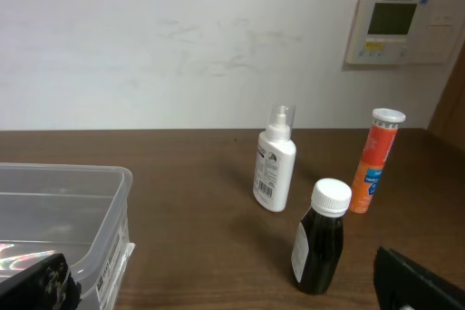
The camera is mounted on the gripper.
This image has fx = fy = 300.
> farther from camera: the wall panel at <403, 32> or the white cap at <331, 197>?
the wall panel
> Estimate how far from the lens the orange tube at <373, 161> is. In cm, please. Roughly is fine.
36 centimeters
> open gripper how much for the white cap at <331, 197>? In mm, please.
29 millimeters
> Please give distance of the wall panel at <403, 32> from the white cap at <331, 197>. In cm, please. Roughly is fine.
52 centimeters
